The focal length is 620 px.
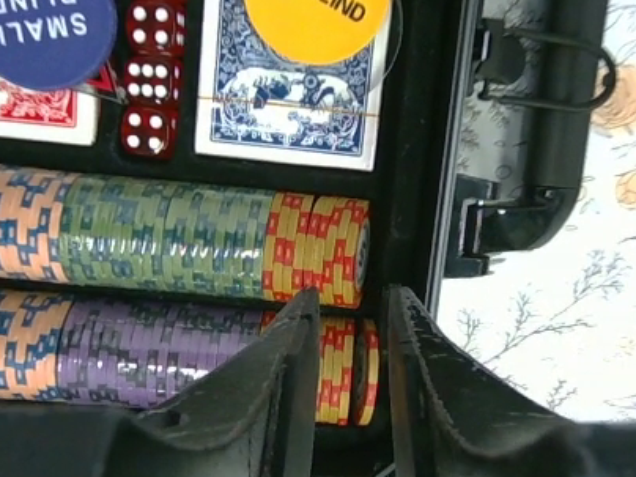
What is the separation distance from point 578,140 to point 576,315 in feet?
0.259

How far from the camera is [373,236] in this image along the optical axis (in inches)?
8.90

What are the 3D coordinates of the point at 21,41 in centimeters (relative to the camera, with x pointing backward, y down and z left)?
(-20.4, -6.4, 9.6)

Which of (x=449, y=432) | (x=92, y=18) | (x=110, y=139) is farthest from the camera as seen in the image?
(x=110, y=139)

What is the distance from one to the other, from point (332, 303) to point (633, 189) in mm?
138

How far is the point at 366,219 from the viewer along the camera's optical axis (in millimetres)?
218

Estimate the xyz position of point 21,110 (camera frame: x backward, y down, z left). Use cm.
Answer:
(-22.2, -4.5, 10.4)

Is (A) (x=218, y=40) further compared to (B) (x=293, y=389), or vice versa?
(A) (x=218, y=40)

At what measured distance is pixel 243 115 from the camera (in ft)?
0.725

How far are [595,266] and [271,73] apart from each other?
0.157m

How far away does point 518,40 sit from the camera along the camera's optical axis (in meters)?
0.218

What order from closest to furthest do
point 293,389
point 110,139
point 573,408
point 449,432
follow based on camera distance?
1. point 449,432
2. point 293,389
3. point 110,139
4. point 573,408

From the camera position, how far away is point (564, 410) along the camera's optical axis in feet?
0.881

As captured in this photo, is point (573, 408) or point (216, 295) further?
point (573, 408)

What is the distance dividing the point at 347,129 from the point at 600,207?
0.379 ft

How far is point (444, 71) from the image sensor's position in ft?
0.651

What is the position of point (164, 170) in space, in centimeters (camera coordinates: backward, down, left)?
(-22.7, -2.5, 5.5)

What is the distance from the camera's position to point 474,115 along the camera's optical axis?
0.805ft

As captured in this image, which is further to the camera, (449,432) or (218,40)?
(218,40)

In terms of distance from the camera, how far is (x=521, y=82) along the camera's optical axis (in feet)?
0.768

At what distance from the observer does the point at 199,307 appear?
0.750 ft

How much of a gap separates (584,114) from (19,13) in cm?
19.9
